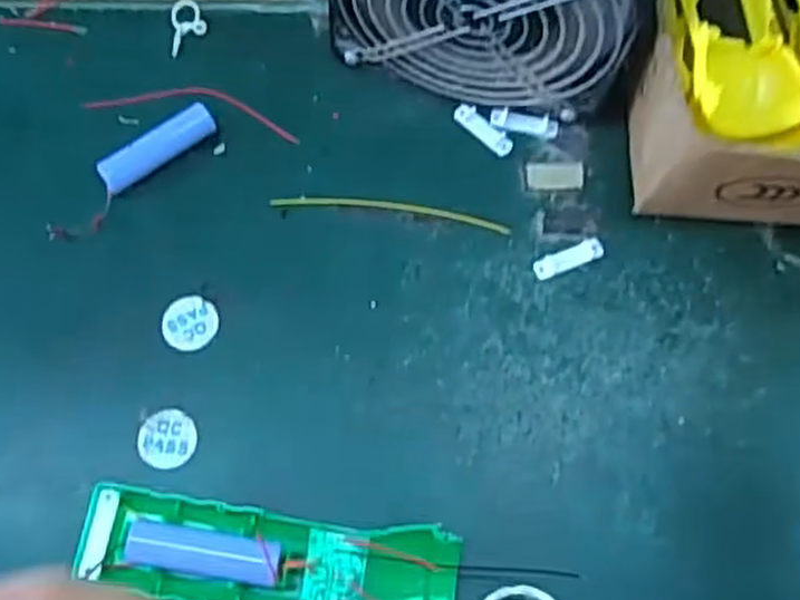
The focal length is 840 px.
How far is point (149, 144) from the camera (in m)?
0.44
